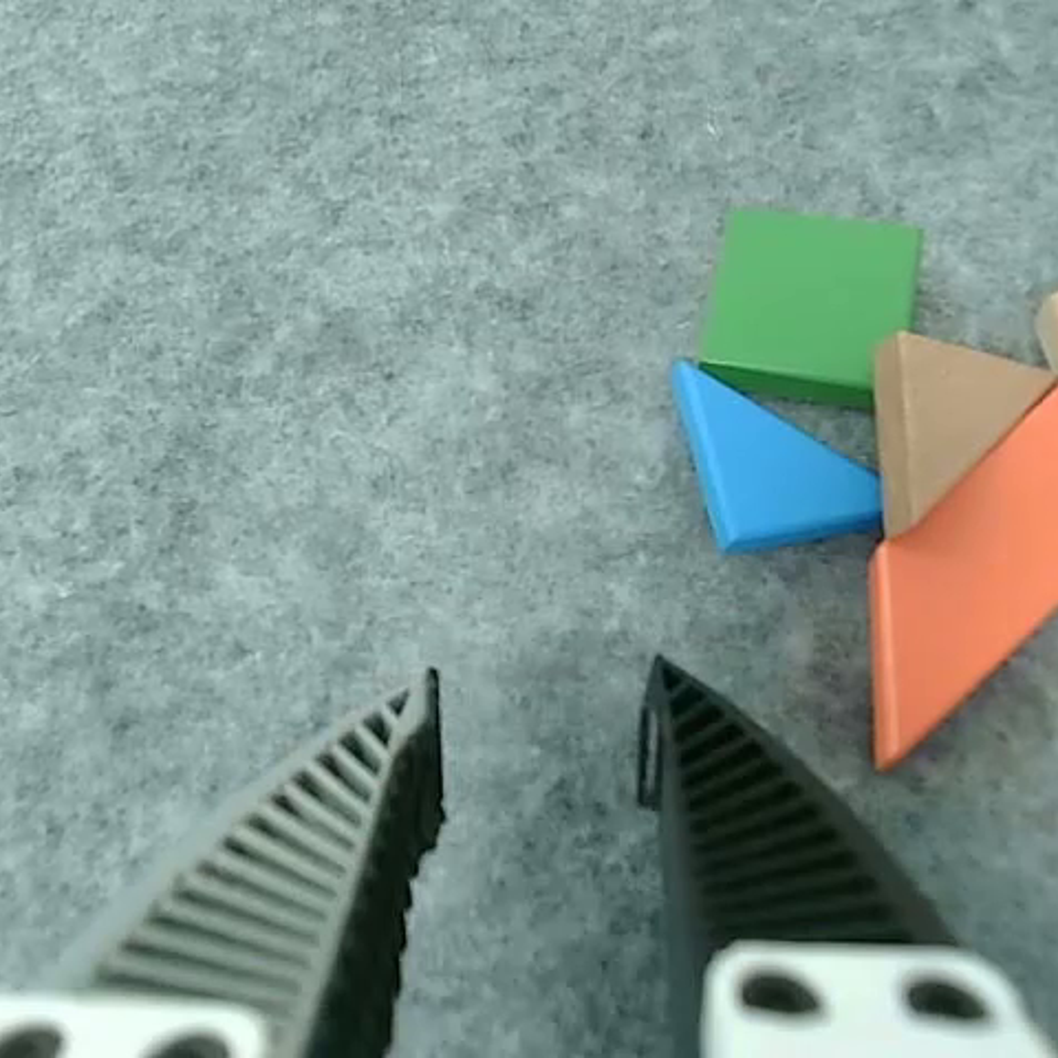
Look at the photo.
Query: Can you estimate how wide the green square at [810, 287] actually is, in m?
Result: 0.03
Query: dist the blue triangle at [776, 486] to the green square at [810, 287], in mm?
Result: 38
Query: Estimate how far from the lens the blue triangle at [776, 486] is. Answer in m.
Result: 0.15
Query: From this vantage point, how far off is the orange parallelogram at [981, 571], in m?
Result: 0.14
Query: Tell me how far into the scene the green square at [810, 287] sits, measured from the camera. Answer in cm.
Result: 17
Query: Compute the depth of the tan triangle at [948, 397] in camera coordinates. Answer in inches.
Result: 6
